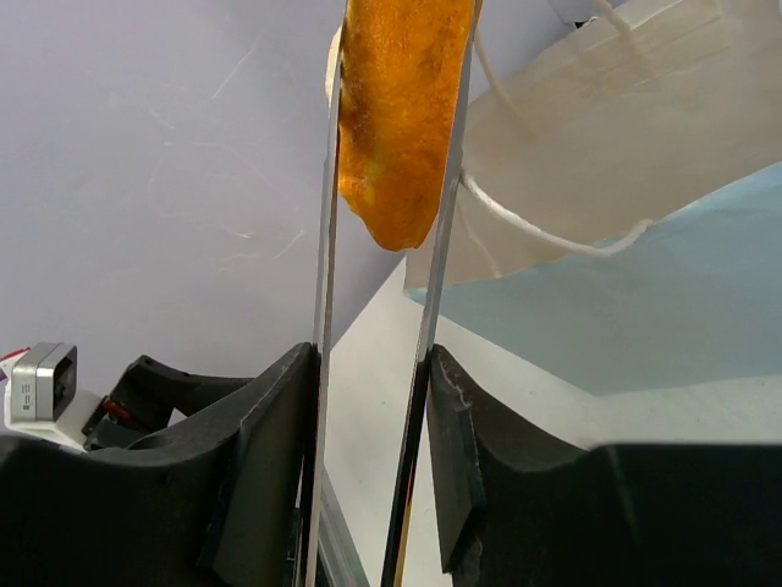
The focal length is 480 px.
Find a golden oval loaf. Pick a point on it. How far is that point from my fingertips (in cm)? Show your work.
Where the fingertips would meet: pixel (371, 354), depth ≈ 14.9 cm
Golden oval loaf: pixel (403, 45), depth ≈ 13.7 cm
Forward = object depth - fingertip depth = 13.7 - 14.9 = -1.2 cm
Right of the fingertips ≈ 1.0 cm
Down from the fingertips ≈ -9.0 cm
Straight-line distance = √(forward² + right² + down²) = √((-1.2)² + 1.0² + (-9.0)²) = 9.1 cm
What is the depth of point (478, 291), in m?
0.259
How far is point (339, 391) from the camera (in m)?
0.722
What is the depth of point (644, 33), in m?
0.253
